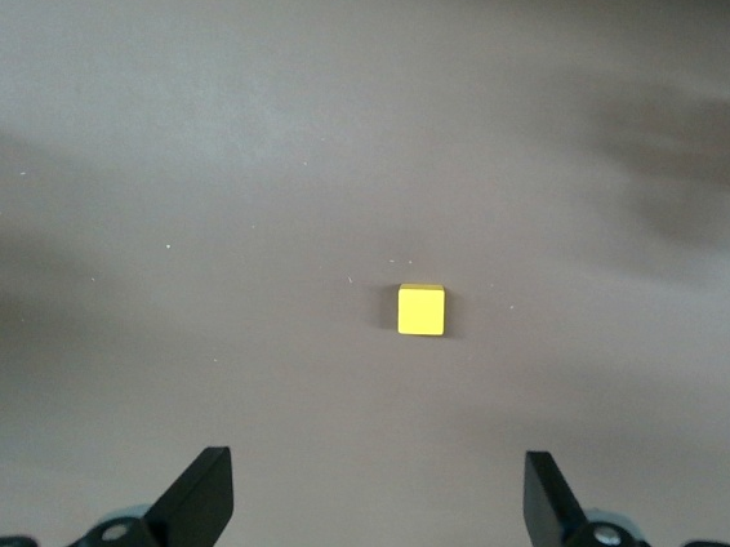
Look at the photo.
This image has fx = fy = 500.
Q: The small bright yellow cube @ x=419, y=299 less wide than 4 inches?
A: yes
